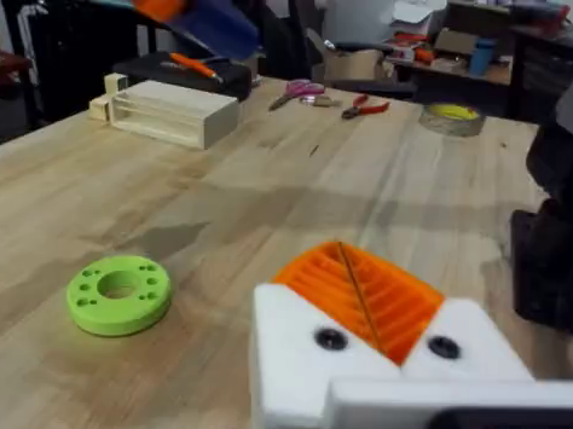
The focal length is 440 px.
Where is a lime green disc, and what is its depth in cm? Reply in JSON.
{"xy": [120, 291], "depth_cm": 40.4}
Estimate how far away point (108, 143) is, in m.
0.688
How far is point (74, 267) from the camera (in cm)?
43.7
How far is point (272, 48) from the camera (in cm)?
167.0
